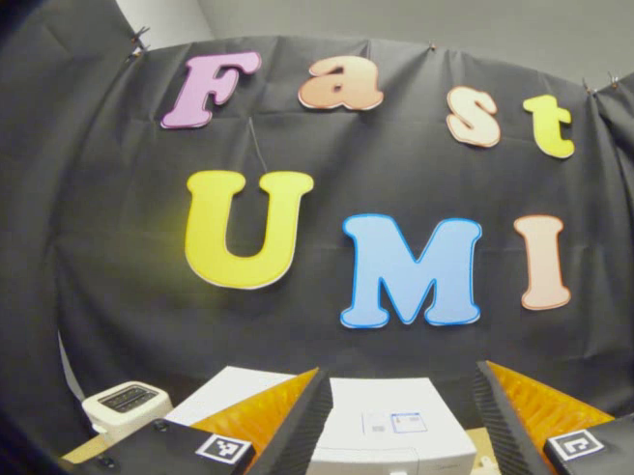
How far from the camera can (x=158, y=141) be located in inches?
33.29

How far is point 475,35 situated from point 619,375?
2.454 m

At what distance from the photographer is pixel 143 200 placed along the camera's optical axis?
31.67 inches

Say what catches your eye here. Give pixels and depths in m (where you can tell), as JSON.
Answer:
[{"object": "white microwave oven", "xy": [384, 456], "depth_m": 0.289}, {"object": "white toaster", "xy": [126, 406]}]

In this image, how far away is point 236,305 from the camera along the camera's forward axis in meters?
0.734

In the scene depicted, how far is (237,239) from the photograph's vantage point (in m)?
0.777

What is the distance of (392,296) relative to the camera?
0.719 meters

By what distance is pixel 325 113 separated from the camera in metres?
0.832

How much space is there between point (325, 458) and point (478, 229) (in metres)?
0.708

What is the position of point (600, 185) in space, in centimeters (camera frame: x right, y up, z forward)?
(92.9, 20.1, 69.5)

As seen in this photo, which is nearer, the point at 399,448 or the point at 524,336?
the point at 399,448

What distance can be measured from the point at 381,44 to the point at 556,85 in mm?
713

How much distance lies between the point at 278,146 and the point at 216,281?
43.6cm

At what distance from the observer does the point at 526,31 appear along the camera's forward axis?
132.8 centimetres

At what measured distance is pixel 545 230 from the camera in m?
0.710

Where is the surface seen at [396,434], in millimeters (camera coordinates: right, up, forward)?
(88, -314, 338)

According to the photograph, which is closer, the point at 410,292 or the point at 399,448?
the point at 399,448

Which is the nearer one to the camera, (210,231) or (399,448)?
(399,448)
